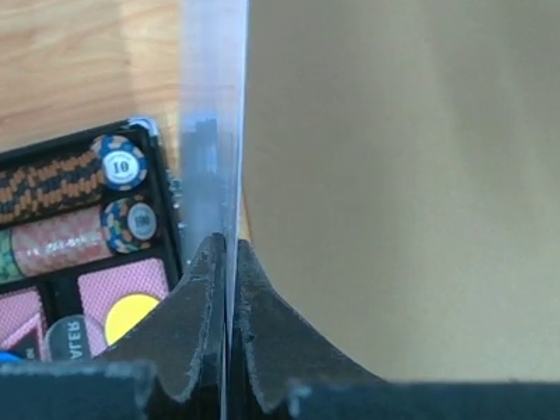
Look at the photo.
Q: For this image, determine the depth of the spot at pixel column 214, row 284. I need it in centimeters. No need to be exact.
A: 11 cm.
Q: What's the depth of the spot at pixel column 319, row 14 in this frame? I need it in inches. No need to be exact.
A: Somewhere near 19 in.
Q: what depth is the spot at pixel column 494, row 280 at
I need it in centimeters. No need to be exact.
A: That's 47 cm.
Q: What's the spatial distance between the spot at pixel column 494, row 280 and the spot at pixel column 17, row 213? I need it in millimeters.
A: My estimate is 360 mm.
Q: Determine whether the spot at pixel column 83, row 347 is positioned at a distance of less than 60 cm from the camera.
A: Yes
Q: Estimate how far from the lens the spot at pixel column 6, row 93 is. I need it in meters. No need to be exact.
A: 0.48 m or so.
